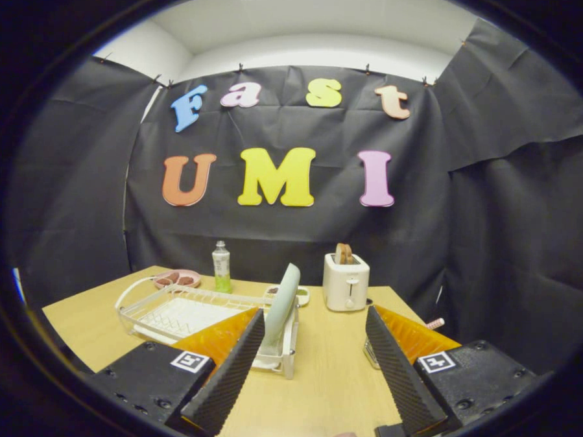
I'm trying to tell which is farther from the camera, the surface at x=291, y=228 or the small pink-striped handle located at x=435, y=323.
The surface at x=291, y=228.
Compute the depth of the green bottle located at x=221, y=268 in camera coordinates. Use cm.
About 65.9 centimeters.
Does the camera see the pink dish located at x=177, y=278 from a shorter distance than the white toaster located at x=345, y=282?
No.
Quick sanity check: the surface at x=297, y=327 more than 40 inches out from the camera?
No.
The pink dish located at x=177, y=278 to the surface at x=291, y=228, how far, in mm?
About 546 millimeters.
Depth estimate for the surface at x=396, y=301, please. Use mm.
About 597 millimeters.
